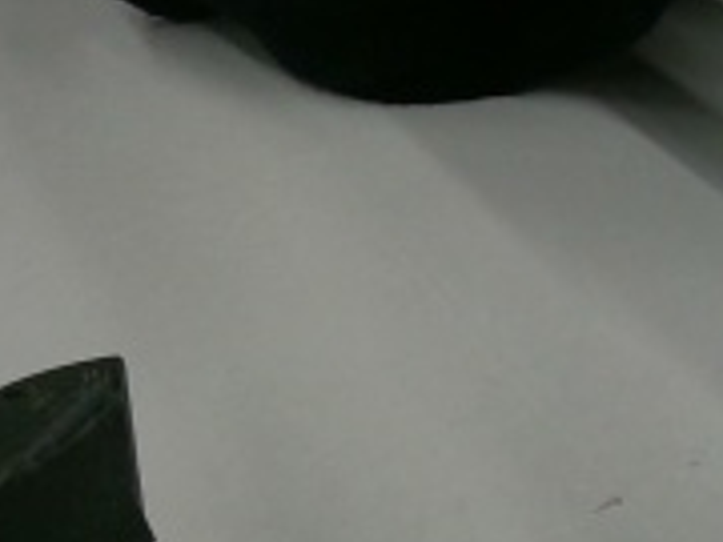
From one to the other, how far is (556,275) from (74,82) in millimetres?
154

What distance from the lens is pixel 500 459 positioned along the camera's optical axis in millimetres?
165

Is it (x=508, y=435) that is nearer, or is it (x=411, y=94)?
(x=508, y=435)

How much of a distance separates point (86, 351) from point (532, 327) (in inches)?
3.77

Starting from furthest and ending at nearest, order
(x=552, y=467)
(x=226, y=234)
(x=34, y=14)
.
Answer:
(x=34, y=14) > (x=226, y=234) > (x=552, y=467)

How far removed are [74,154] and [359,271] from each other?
0.089m

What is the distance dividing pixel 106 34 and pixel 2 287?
0.106 m

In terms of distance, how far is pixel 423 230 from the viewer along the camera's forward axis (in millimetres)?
212

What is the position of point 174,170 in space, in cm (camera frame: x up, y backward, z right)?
(2.5, -23.6, -4.7)

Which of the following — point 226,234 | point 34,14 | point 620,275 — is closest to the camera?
point 620,275

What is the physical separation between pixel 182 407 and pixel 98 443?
0.337 ft

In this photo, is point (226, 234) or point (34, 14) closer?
point (226, 234)

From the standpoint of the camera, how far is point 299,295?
0.201 m

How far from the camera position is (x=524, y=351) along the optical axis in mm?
183

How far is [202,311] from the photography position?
0.200 meters

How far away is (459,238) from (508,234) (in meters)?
0.012

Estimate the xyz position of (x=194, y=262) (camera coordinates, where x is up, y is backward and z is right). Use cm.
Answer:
(0.1, -21.1, -3.8)

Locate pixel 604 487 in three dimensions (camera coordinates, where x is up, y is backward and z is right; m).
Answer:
(-0.041, -0.158, 0.046)

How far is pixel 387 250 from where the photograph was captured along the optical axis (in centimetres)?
20.8

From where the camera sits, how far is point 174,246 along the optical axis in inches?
8.49

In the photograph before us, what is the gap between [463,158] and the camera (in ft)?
0.753

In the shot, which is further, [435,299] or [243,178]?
[243,178]

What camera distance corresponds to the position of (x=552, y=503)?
157 millimetres
